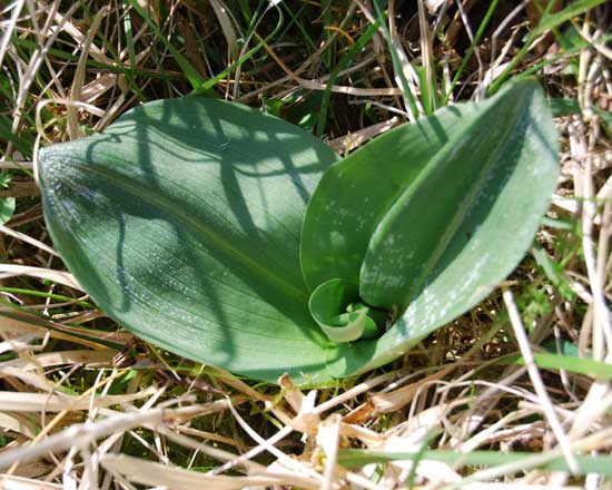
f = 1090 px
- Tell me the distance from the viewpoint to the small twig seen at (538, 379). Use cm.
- 28.8 centimeters
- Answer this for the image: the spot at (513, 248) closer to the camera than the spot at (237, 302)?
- Yep
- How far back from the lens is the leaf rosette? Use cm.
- 34.1 centimeters
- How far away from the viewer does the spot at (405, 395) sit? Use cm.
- 32.4 centimeters
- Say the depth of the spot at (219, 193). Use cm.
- 33.8 centimeters
